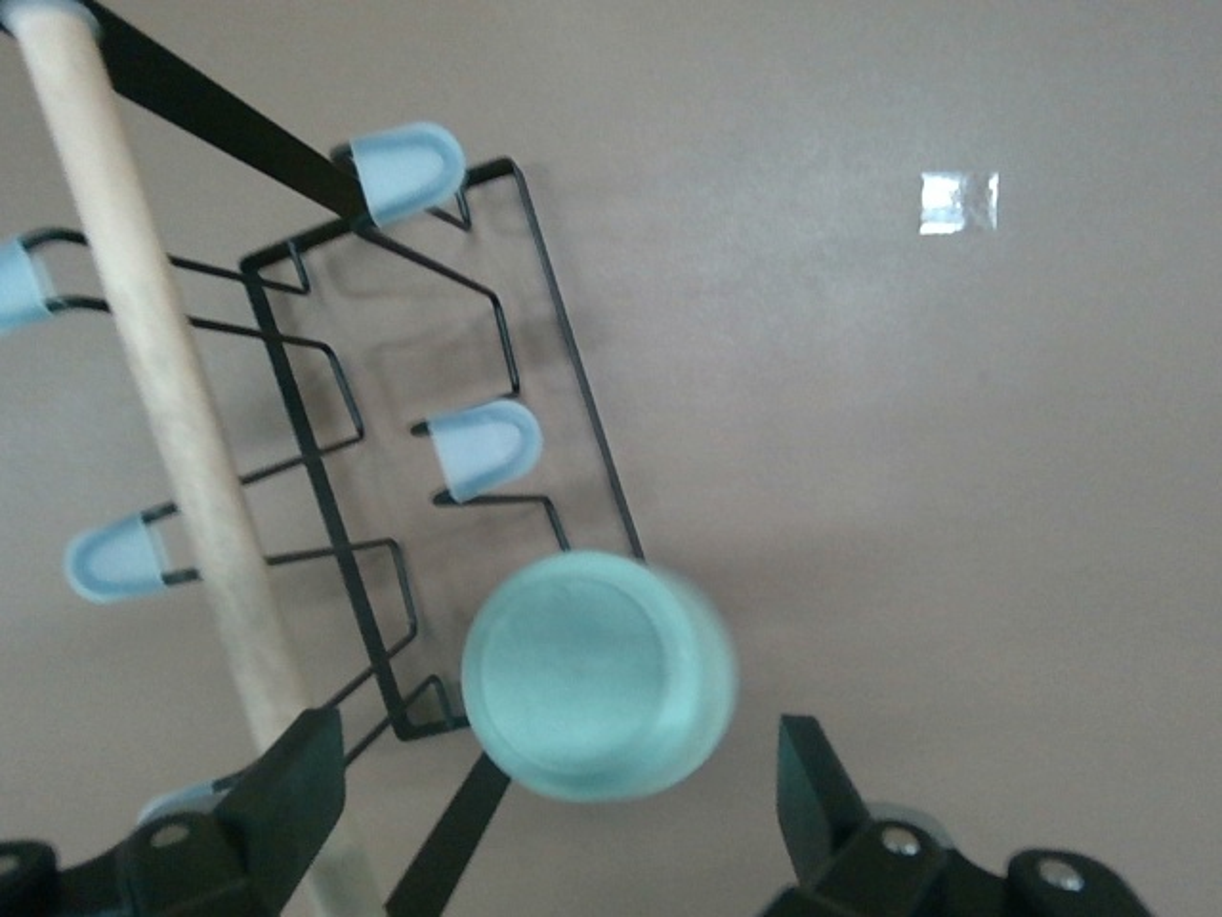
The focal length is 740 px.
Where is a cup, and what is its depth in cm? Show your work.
Pixel: (596, 673)
Edges: (599, 551), (599, 801)
Size in the image = 801 - 551 = 250 px
Actual size ~ 7.4 cm
Distance = focal length * actual size / size in the image = 740 * 7.4 / 250 = 21.9 cm
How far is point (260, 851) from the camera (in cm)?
11.5
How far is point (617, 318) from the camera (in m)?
0.32
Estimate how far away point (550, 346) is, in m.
0.32
